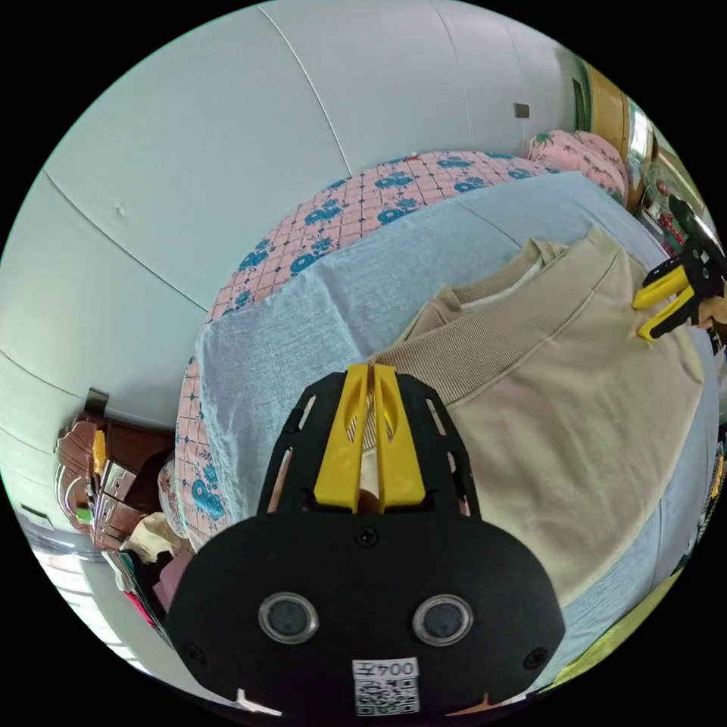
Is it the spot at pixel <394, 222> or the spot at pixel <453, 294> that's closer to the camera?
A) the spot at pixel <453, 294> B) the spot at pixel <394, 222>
A)
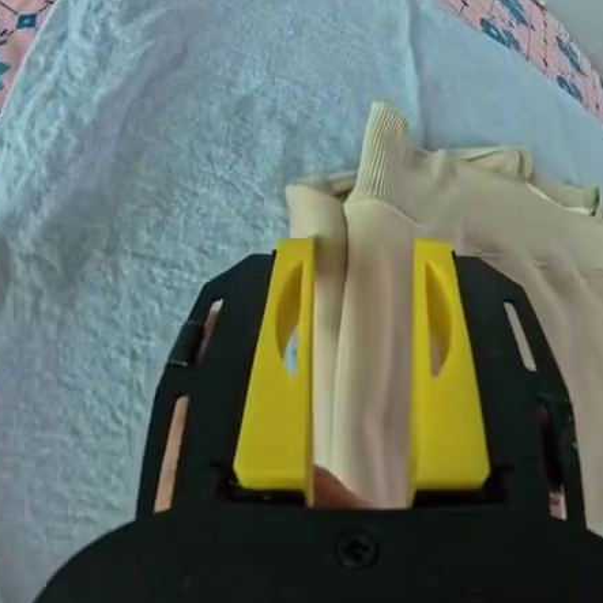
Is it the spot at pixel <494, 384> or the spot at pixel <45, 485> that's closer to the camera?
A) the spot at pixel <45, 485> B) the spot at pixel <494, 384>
B)
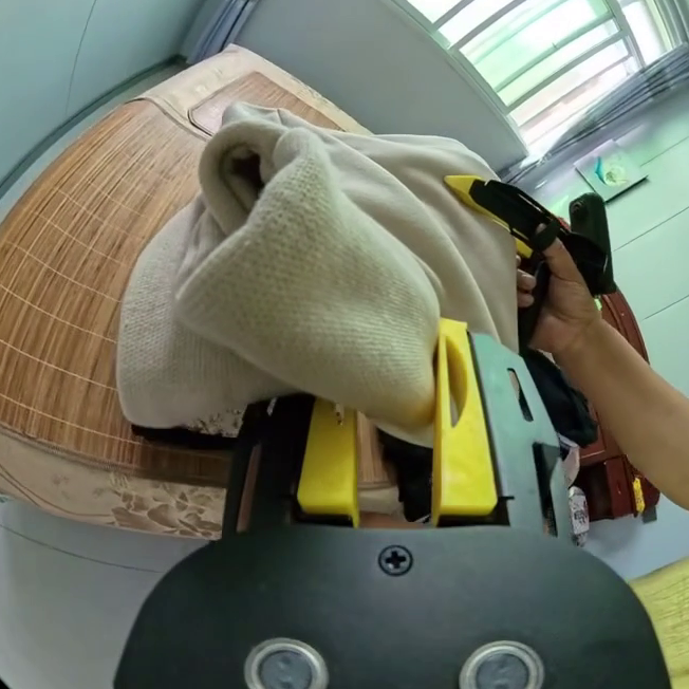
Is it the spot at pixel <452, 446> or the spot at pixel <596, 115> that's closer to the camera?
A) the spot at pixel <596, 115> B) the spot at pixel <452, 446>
B)
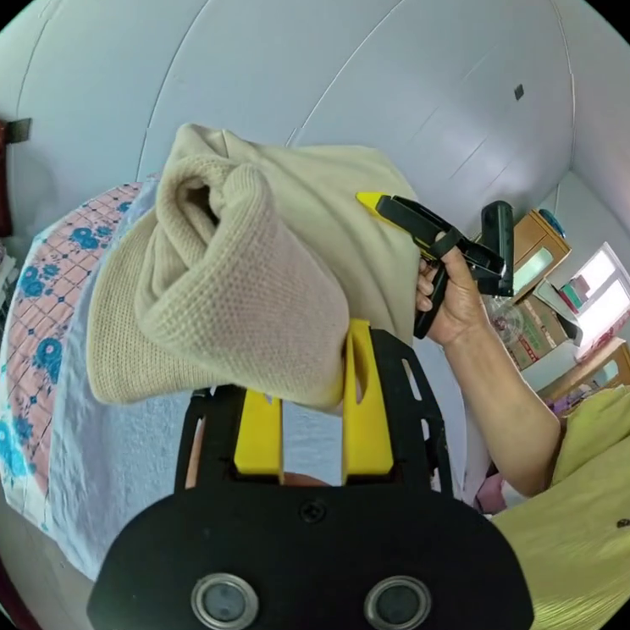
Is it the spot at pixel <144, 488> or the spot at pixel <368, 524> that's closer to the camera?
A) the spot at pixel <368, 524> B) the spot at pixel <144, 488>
A)
